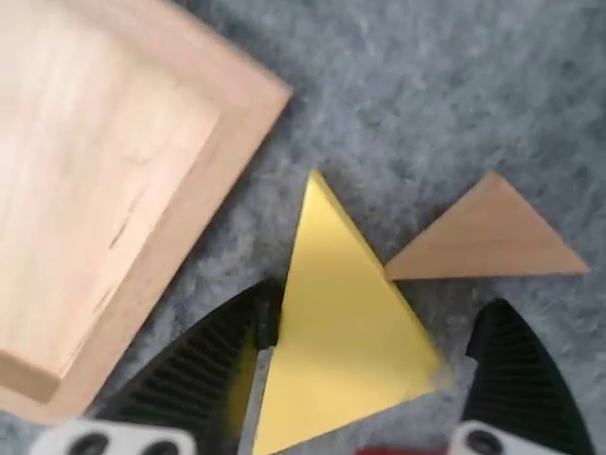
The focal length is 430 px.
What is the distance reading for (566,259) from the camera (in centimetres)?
10.2

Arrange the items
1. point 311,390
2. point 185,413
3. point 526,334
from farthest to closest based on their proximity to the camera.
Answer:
point 311,390 > point 526,334 > point 185,413

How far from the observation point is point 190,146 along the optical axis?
0.317 feet

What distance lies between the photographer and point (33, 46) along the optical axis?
0.289 feet

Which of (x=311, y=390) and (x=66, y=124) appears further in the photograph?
(x=311, y=390)

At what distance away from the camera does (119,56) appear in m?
0.09

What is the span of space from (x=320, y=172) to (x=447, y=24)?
41mm

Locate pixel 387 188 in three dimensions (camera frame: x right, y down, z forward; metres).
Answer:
(0.018, -0.010, 0.103)

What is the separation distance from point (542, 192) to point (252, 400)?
0.10m

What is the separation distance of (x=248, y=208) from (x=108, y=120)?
0.04 m

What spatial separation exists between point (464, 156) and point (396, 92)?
0.02m

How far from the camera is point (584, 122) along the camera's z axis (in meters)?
0.10

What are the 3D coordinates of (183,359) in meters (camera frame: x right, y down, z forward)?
(-0.027, 0.028, 0.090)

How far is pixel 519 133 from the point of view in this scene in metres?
0.10

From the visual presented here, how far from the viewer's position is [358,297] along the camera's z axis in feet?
0.35

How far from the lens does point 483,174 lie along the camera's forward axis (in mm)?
102

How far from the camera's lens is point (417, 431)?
13.9cm

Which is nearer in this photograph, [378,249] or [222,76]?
[222,76]

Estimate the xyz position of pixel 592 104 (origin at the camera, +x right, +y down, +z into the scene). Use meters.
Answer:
(0.062, -0.027, 0.095)

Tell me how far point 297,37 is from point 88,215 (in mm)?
65

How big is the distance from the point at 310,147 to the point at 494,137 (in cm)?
4.2

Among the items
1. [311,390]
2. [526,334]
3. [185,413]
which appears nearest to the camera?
[185,413]
